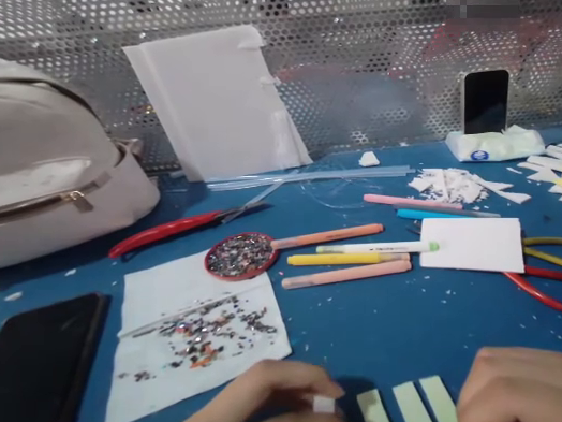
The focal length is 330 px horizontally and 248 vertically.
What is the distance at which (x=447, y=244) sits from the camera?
320 mm

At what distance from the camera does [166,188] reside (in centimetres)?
55.6

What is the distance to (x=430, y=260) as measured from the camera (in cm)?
32.4

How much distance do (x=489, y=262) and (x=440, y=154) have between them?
0.266 metres

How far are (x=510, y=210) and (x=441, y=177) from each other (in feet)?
0.335

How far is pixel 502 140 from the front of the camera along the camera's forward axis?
429 mm

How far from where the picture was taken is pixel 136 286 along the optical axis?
39.4 cm

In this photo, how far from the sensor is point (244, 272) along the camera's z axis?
37.3 centimetres

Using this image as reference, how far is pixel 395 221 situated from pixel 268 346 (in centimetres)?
19.8

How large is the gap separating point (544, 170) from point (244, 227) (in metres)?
0.411

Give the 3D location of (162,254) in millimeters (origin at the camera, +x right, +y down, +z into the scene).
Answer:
(-124, 59, 427)

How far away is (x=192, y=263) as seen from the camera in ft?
1.309

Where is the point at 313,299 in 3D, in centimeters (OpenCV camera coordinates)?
(3.4, 10.3, 32.9)

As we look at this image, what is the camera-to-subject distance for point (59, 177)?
387mm

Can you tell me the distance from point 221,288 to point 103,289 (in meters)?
0.122

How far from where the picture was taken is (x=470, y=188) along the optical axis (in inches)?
15.24

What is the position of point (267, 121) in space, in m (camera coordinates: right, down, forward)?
(-0.019, -0.170, 0.472)
